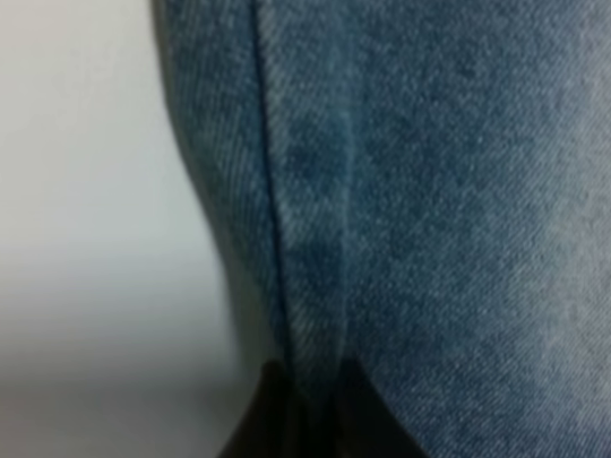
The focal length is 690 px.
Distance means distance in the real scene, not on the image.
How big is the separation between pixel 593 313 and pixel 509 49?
50 mm

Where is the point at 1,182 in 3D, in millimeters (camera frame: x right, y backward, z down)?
(-45, -101, -7)

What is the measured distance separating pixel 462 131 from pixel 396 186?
0.014 meters

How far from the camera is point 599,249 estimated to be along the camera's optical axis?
125 mm

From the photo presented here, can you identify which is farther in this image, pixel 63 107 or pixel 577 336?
pixel 577 336

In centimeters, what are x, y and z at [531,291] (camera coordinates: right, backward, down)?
(4.0, -12.3, 1.1)

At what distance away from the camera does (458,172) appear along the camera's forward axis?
11.7 cm

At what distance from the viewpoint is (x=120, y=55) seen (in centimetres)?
10.0

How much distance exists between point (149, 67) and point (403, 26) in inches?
1.59

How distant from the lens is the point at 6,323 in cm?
10.8

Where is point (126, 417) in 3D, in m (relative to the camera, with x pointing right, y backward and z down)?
(-0.030, -0.117, 0.032)

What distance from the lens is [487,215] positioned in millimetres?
119

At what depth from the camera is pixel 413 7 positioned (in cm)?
11.1

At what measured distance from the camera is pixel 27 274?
0.106 metres

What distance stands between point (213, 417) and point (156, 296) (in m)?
0.025

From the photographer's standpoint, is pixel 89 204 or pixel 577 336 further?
pixel 577 336

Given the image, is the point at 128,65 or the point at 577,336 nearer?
the point at 128,65

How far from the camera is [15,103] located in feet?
0.323

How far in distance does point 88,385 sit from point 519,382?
0.075m

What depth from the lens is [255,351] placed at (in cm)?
12.0

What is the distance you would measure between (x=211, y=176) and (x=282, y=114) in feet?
0.049
